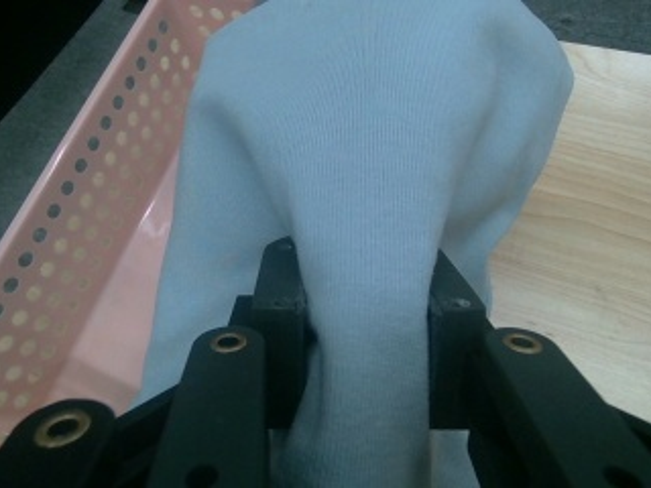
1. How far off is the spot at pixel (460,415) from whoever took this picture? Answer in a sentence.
The depth is 7.7 centimetres.
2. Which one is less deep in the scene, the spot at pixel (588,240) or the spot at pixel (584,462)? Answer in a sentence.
The nearer one is the spot at pixel (584,462).
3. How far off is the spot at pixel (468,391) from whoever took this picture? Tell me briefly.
Roughly 7.4 centimetres.
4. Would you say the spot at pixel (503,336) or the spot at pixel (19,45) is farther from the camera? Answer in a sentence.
I'd go with the spot at pixel (19,45).
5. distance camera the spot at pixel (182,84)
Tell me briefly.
30.6 centimetres, roughly.
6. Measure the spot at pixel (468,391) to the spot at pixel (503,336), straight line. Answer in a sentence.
My estimate is 1.1 centimetres.
